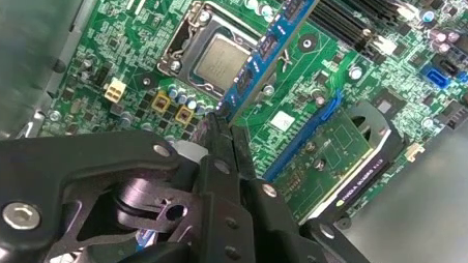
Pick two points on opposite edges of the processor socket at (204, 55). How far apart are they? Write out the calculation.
True span ≈ 5.0 cm
Endpoints: (188, 84), (229, 13)
Span in the image = sqrt((229 - 188)^2 + (84 - 13)^2) = 82 px
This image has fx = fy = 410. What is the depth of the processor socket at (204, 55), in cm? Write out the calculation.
Depth = focal length * true span / span in the image = 410 * 5.0 / 82 = 25.0 cm
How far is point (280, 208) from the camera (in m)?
0.125
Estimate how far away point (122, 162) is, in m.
0.102
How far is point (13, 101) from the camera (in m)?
0.211
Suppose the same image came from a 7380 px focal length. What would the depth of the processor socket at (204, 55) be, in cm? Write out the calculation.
Depth = focal length * true span / span in the image = 7380 * 5.0 / 82 = 450.0 cm
